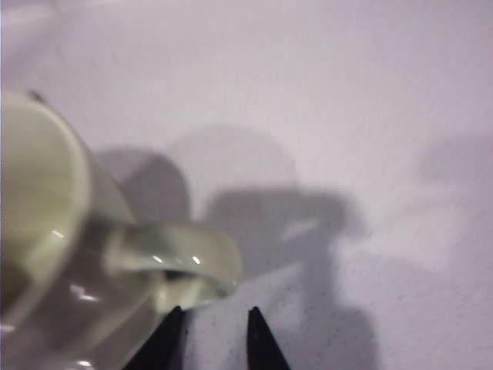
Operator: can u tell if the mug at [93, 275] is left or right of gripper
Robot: I'd say left.
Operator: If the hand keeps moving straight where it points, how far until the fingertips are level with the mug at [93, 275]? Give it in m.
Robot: Roughly 0.010m ahead of the tips.
